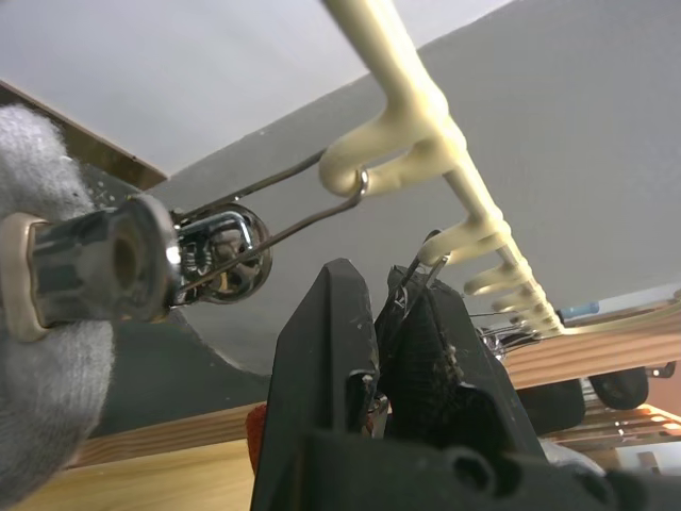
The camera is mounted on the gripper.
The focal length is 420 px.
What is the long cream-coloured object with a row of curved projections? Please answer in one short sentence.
It is a plastic hanging bar with hooks.

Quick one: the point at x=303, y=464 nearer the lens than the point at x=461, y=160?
yes

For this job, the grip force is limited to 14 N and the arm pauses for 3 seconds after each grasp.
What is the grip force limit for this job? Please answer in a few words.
14 N

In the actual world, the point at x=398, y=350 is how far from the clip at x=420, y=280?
1.4cm

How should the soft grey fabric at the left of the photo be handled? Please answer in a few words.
Support it and avoid tugging.

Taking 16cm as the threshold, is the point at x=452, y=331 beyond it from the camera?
no

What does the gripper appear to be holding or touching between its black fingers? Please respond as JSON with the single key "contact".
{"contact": "a hanging metal wire piece"}

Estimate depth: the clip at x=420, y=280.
8.2cm

